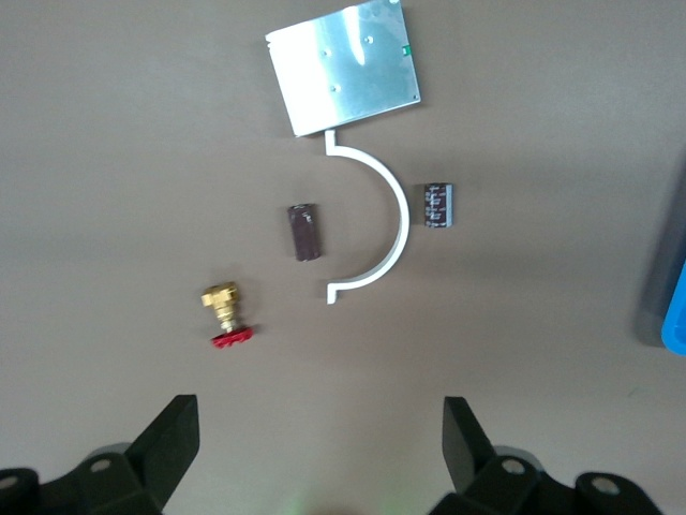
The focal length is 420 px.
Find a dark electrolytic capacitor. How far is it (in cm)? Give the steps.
Location: (301, 215)
Opposite edges: (300, 204), (307, 259)
Apparent size = sqrt((307 - 300)^2 + (259 - 204)^2) = 55 px
Physical size ≈ 6.3 cm
Depth = focal length * physical size / apparent size = 420 * 6.3 / 55 = 48.1 cm
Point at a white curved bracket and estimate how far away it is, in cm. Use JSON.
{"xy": [370, 276], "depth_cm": 48.4}
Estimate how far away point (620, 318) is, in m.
0.514
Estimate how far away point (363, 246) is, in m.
0.497
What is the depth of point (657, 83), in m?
0.430
